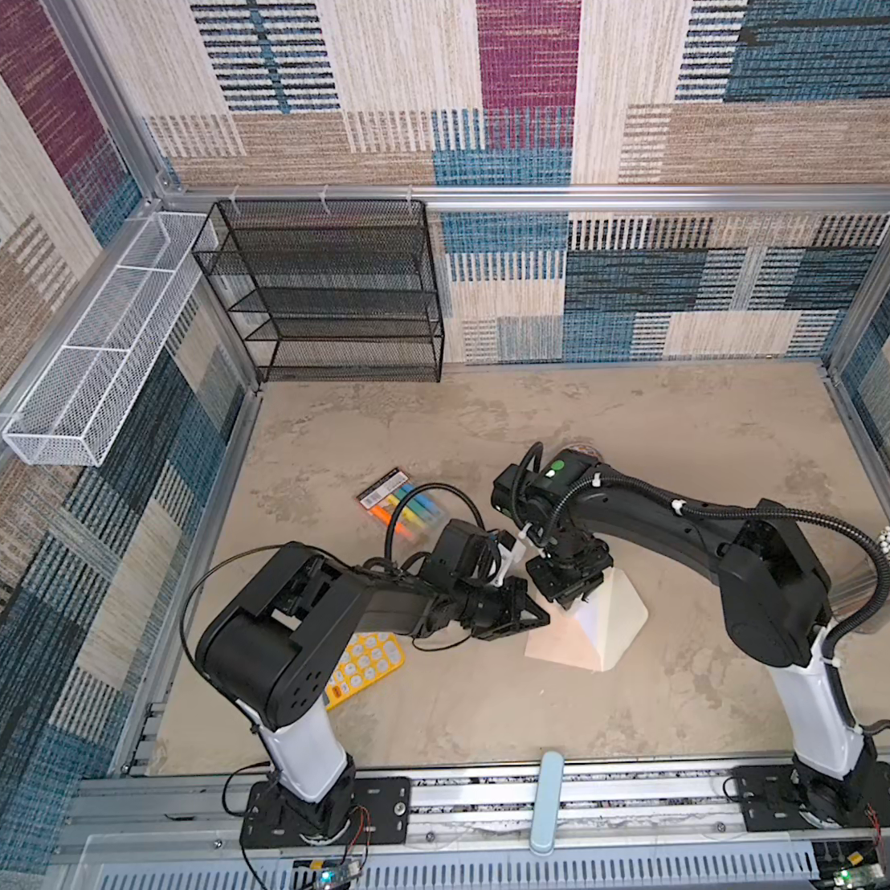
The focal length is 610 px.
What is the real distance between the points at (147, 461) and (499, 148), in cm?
71.3
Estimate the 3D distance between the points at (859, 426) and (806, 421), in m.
0.131
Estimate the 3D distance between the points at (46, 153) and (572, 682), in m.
0.950
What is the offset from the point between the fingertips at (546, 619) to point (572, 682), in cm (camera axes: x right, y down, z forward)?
3.4, 7.3, -4.6
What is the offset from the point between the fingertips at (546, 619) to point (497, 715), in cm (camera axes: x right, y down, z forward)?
-6.9, 10.9, -6.8
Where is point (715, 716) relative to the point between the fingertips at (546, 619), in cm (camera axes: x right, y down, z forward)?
22.4, 10.7, -7.6
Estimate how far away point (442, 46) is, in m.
0.796
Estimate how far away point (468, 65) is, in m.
0.814
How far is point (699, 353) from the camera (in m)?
1.255
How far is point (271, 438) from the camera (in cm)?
112.3
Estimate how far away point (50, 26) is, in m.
0.747
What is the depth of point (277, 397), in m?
1.181
